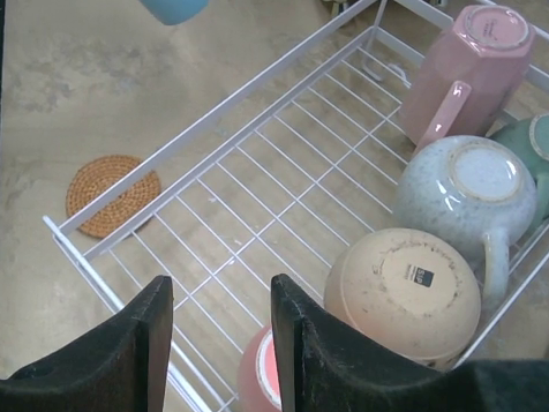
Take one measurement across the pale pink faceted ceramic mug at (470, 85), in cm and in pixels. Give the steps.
Real size: about 7.7 cm
Opposite edges: (426, 55), (503, 108)
Size in the image = sqrt((503 - 426)^2 + (108 - 55)^2) = 93 px
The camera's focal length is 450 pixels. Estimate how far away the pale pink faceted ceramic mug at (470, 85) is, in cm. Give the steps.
Depth = focal length * real size / size in the image = 450 * 7.7 / 93 = 37.3 cm
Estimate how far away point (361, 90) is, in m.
0.52
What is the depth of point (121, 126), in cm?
51.4
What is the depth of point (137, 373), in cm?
8.9
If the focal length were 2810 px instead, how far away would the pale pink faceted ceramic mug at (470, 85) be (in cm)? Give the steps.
Depth = focal length * real size / size in the image = 2810 * 7.7 / 93 = 232.7 cm
